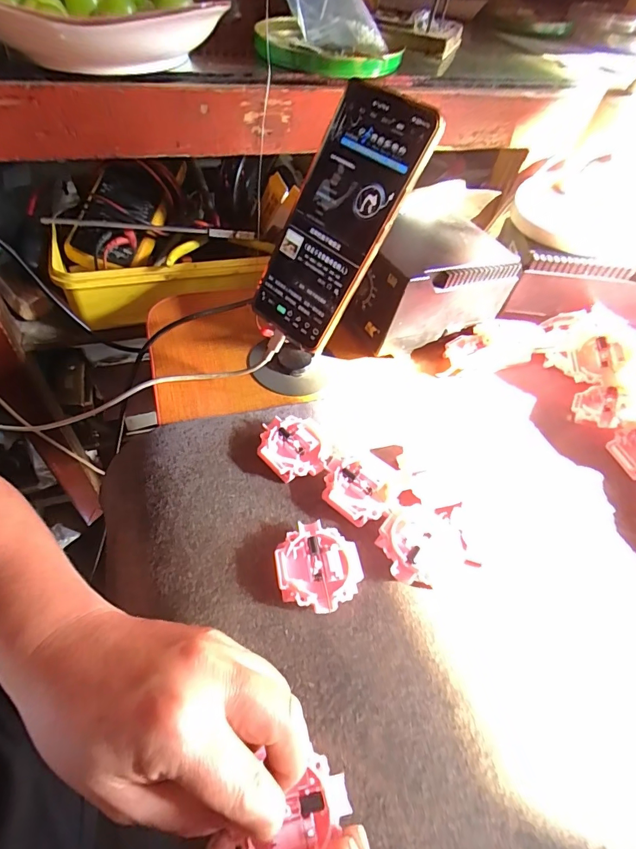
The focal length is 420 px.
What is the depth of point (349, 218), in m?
0.295
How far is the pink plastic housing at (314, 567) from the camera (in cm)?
26.9
